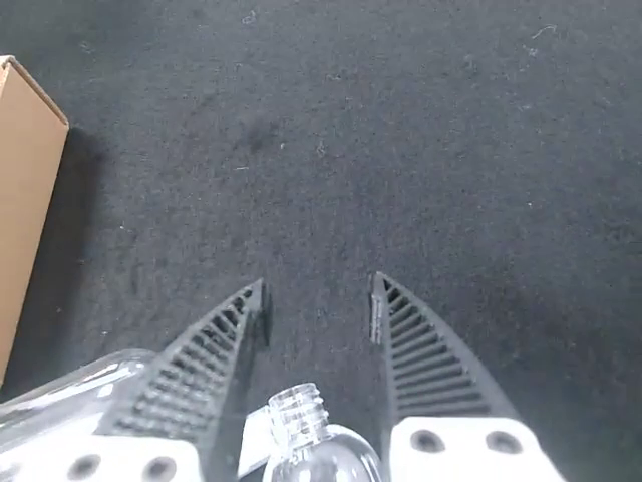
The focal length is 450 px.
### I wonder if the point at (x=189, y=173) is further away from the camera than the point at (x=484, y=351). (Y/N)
Y

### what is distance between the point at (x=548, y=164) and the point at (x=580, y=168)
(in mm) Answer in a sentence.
The Euclidean distance from the point at (x=548, y=164) to the point at (x=580, y=168) measures 14 mm.

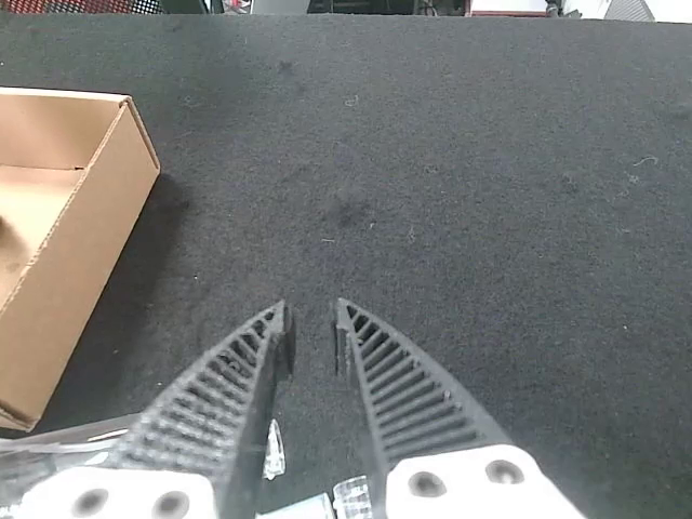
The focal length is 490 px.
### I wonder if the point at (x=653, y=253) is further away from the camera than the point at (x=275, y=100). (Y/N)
N

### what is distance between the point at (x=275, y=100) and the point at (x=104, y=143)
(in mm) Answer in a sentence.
The Euclidean distance from the point at (x=275, y=100) to the point at (x=104, y=143) measures 132 mm.

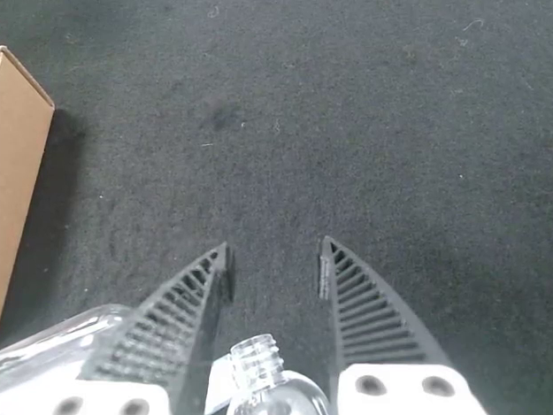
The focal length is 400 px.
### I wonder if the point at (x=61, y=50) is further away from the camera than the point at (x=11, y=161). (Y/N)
Y

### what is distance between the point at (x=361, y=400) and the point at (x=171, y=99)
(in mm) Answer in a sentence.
The Euclidean distance from the point at (x=361, y=400) to the point at (x=171, y=99) measures 230 mm.

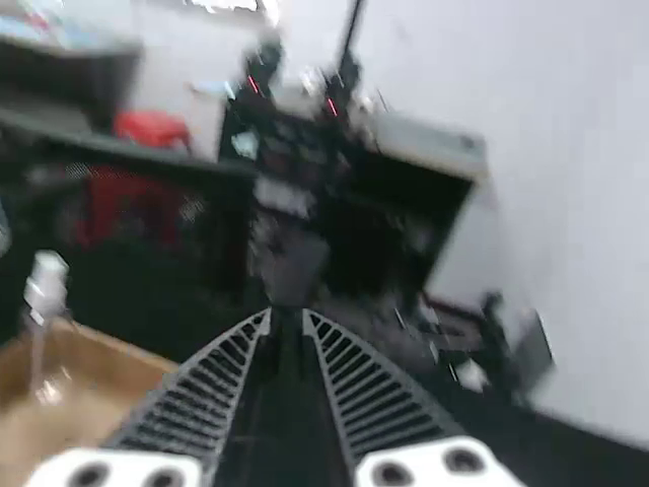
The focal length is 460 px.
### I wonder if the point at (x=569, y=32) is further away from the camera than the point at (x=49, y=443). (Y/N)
Y

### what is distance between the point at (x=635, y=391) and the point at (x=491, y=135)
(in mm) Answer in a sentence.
The Euclidean distance from the point at (x=635, y=391) to the point at (x=491, y=135) measures 1028 mm.

